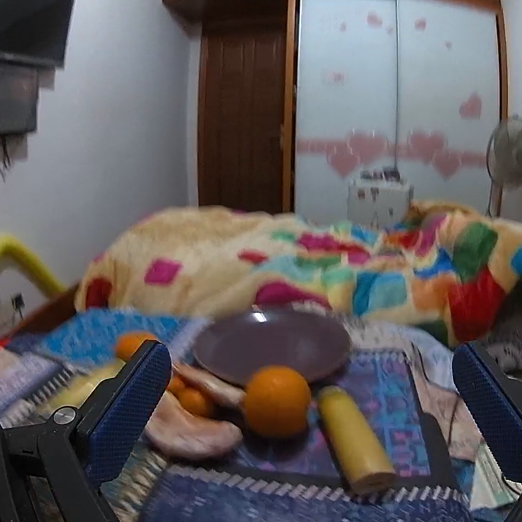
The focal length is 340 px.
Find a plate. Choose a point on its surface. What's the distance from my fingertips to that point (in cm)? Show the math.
Where the fingertips would meet: pixel (313, 344), depth ≈ 12.9 cm
Plate: pixel (310, 343), depth ≈ 42.1 cm
Forward = object depth − fingertip depth = 42.1 − 12.9 = 29.2 cm
Right of the fingertips ≈ -0.2 cm
Down from the fingertips ≈ 8.1 cm
Straight-line distance = √(forward² + right² + down²) = √(29.2² + (-0.2)² + 8.1²) = 30.3 cm
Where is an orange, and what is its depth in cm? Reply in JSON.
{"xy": [277, 399], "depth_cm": 25.1}
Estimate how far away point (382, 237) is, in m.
1.219
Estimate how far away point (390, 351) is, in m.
0.410
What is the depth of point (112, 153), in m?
1.730
